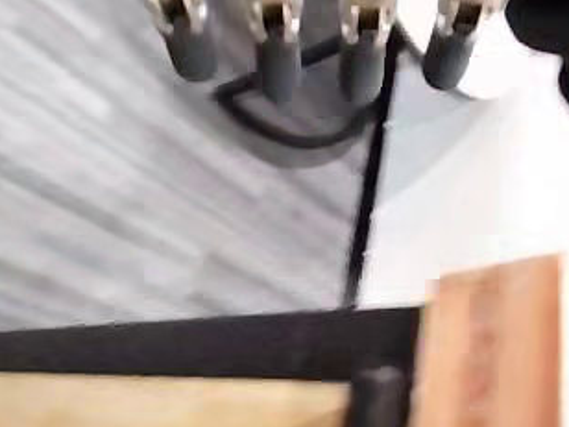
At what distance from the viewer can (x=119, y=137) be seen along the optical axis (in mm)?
960

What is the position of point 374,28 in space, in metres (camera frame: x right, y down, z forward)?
(0.024, -0.049, 0.148)

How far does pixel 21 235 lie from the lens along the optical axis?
2.783ft

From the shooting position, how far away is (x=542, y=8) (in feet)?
0.224

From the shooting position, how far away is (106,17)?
976 millimetres

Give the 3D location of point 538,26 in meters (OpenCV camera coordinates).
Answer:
(0.033, -0.024, 0.069)

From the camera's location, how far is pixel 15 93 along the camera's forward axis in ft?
2.870

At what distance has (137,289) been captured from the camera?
0.941 metres

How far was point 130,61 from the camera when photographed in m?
0.990

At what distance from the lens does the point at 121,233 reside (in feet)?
3.083

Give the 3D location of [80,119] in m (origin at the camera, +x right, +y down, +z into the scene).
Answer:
(-0.321, -0.149, 0.926)

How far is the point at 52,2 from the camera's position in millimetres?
928
